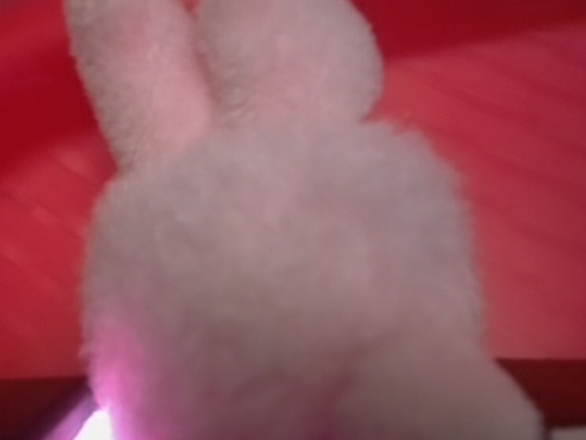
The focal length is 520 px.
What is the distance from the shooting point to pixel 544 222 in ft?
0.33

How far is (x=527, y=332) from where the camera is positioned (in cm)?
9.7

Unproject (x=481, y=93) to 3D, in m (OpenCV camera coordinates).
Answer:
(0.038, -0.025, 0.107)

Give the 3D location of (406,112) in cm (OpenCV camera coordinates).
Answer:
(2.3, -2.1, 10.6)

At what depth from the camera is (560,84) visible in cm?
10.7

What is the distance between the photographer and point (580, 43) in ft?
0.36

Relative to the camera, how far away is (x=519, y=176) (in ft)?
0.34

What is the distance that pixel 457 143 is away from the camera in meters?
0.10

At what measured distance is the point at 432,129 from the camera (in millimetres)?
105

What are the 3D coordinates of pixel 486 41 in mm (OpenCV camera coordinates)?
(39, -36, 108)

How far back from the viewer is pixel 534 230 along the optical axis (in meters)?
0.10

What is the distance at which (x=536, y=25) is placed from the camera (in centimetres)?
10.8
